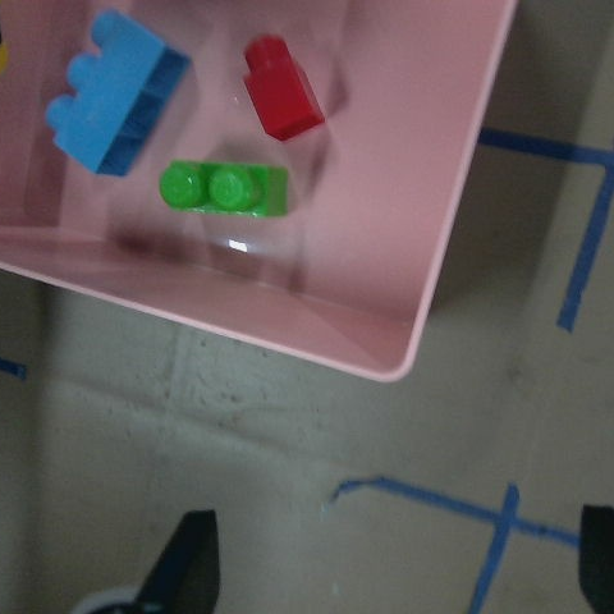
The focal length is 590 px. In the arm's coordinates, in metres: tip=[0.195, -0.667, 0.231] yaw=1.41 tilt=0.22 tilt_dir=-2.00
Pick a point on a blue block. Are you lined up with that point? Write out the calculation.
Blue block: at (102, 124)
Going straight down, the gripper lands at: (448, 375)
Offset right in the image ≈ -0.213 m
Offset up in the image ≈ 0.167 m
Image right, in the arm's axes = (cos(yaw), sin(yaw)) = (cos(1.41), sin(1.41)) = (0.160, 0.987)
Image up, in the arm's axes = (-sin(yaw), cos(yaw)) = (-0.987, 0.160)
Move = offset right × image right + offset up × image up = -0.213 × (0.160, 0.987) + 0.167 × (-0.987, 0.160) = (-0.199, -0.184) m
New position = tip + move = (0.195, -0.667) + (-0.199, -0.184) = (-0.004, -0.851) m
Distance to move = √((-0.199)² + (-0.184)²) = 0.271 m
Lined up (within 0.02 m)? 0.271 ≥ 0.02, so no
